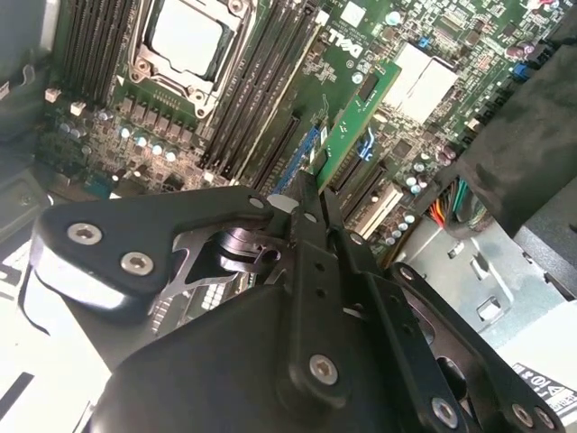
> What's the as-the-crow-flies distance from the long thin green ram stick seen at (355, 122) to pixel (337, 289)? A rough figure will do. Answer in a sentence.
The distance of the long thin green ram stick seen at (355, 122) from pixel (337, 289) is about 0.09m.
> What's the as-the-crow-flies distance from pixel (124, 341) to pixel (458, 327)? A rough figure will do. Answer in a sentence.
The distance of pixel (124, 341) from pixel (458, 327) is about 0.09m.
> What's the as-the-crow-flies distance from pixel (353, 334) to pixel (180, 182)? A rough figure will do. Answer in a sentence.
The distance of pixel (353, 334) from pixel (180, 182) is about 0.26m.
